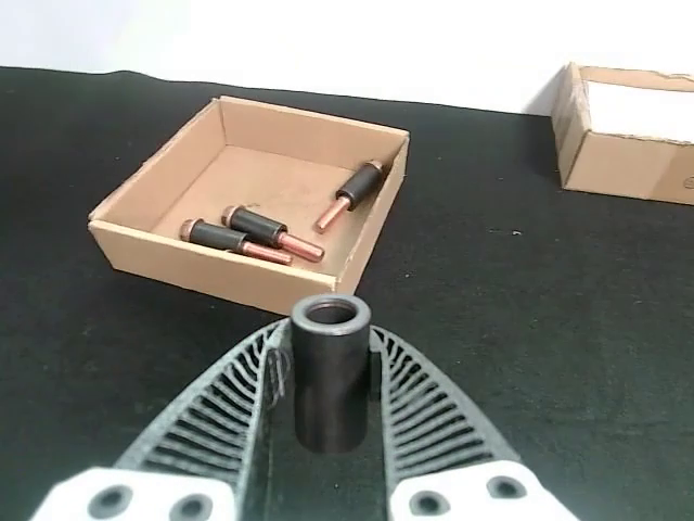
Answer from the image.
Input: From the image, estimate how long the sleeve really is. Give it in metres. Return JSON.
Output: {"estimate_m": 0.040}
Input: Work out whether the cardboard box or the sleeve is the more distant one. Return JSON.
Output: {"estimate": "cardboard box"}
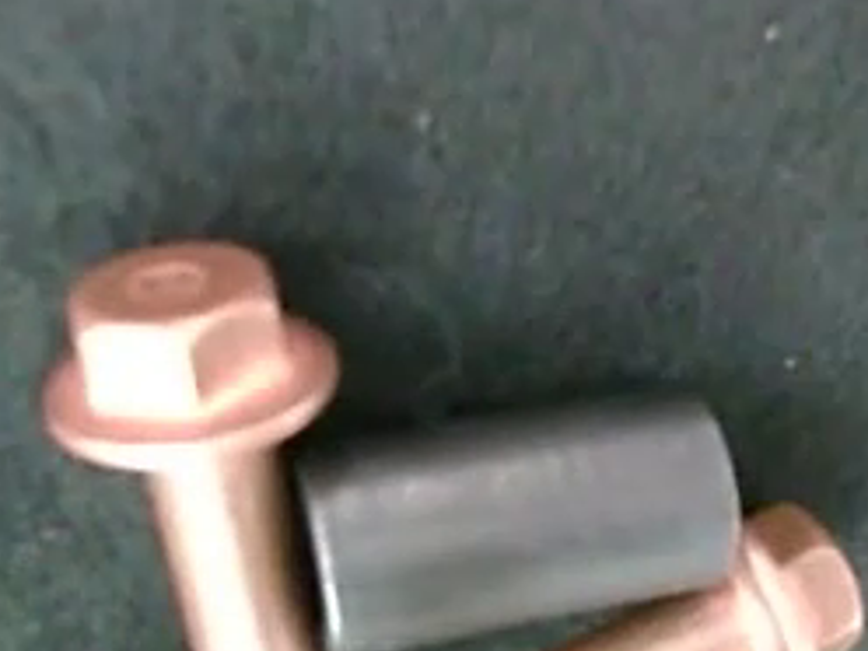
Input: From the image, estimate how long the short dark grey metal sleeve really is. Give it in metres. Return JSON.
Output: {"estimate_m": 0.038}
